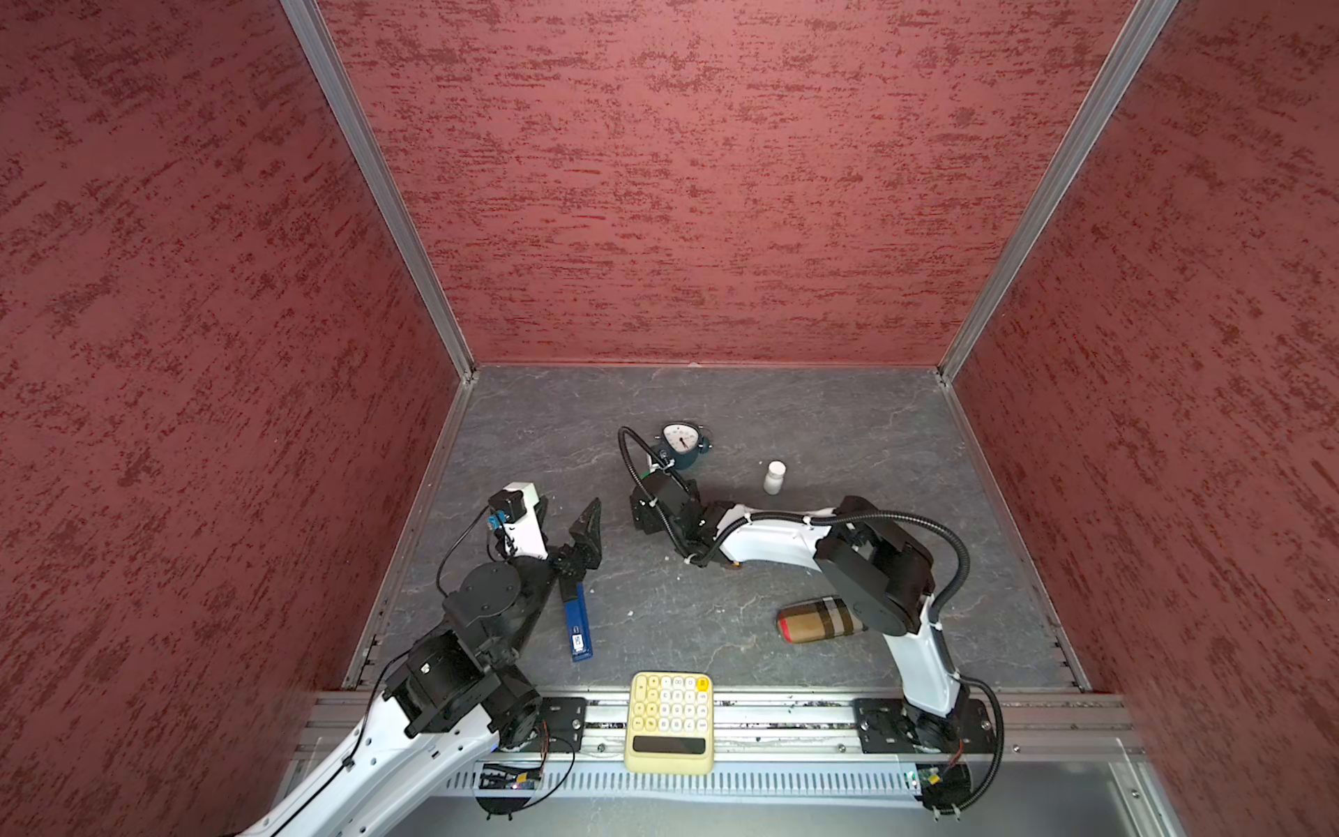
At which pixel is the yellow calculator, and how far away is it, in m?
(670, 720), 0.743 m
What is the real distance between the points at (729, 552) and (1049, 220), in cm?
85.9
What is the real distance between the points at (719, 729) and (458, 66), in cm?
109.5
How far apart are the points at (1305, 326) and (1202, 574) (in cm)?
32.2
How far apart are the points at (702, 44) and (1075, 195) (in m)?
0.68
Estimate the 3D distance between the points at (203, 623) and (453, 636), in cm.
31.9
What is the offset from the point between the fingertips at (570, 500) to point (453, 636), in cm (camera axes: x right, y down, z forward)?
-9.4, 12.3, -14.8
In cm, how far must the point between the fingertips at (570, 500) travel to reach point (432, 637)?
22.7
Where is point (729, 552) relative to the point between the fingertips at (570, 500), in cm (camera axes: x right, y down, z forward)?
21.8, 6.7, -2.1
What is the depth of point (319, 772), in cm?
47.5
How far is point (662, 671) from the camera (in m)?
0.81
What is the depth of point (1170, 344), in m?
0.70
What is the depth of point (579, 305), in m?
1.13
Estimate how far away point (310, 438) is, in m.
0.76
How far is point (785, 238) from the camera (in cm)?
98.7
